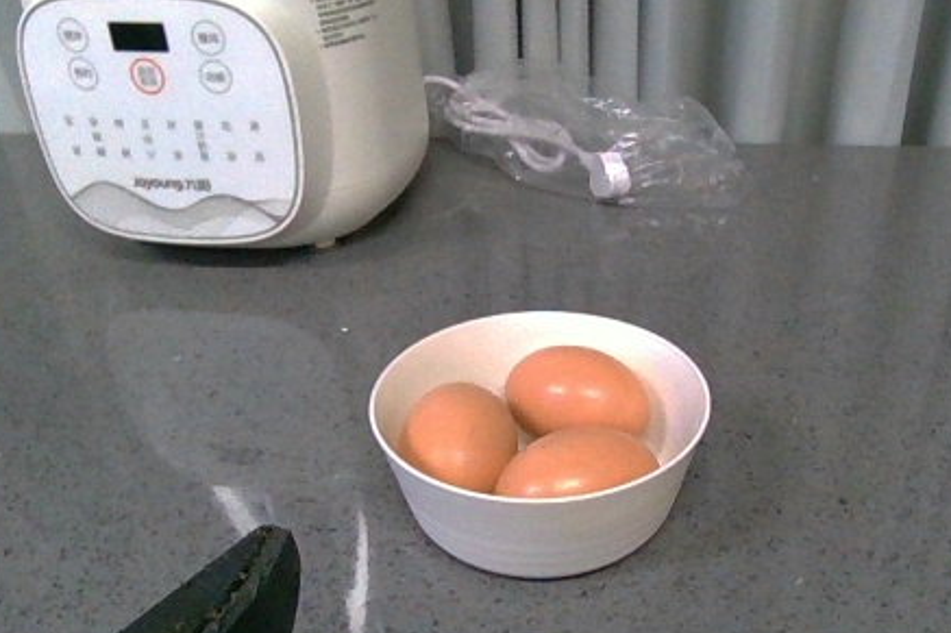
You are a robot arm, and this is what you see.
Operator: Is the bowl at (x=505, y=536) still farther away than 7 cm along the line the tool tip is pointing?
A: Yes
B: No
Robot: A
Operator: Is the egg at (x=577, y=460) still farther away than 23 cm along the line the tool tip is pointing?
A: No
B: Yes
Robot: A
Operator: So is the bowl left of the fingers, or right of them?
A: right
B: left
Robot: B
